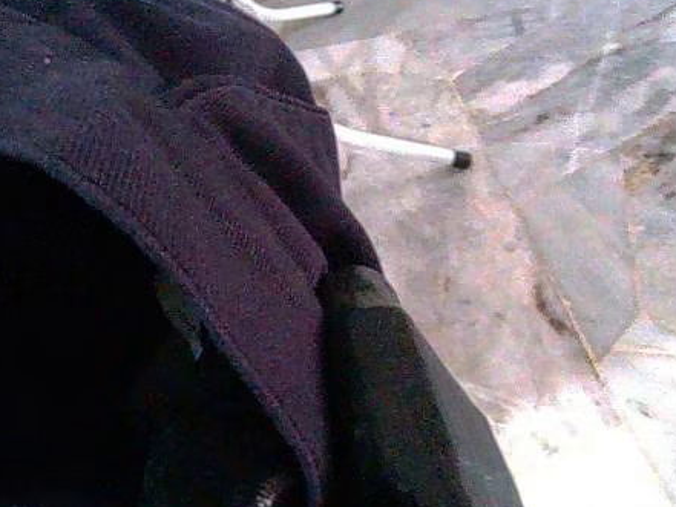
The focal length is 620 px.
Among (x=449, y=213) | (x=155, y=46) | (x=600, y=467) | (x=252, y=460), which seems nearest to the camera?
(x=252, y=460)

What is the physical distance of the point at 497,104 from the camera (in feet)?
3.585

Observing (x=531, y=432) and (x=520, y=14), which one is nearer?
(x=531, y=432)

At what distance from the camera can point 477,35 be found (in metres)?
1.212

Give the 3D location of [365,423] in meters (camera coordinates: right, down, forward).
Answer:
(0.002, 0.015, 0.057)

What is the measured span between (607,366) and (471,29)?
0.715 m

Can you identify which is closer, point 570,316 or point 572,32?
point 570,316

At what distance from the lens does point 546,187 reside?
96.9 centimetres

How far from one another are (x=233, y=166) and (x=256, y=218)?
1.1 centimetres

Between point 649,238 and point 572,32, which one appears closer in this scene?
point 649,238

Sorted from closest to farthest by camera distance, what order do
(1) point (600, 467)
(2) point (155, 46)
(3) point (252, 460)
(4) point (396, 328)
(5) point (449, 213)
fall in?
(3) point (252, 460), (4) point (396, 328), (2) point (155, 46), (1) point (600, 467), (5) point (449, 213)

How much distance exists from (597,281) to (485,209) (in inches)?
7.63

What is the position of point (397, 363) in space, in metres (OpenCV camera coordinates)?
(0.006, 0.012, 0.066)

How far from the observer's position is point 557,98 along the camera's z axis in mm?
1069

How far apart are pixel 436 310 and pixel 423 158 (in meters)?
0.268

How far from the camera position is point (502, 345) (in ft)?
2.746

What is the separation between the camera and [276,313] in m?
0.064

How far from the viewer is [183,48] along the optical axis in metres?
0.106

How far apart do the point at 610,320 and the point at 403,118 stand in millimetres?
499

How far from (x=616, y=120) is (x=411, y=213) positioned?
0.352 metres

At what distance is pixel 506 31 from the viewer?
3.942ft

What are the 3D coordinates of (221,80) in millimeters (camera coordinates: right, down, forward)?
(-17, -25, 91)

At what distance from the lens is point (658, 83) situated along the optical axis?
41.06 inches
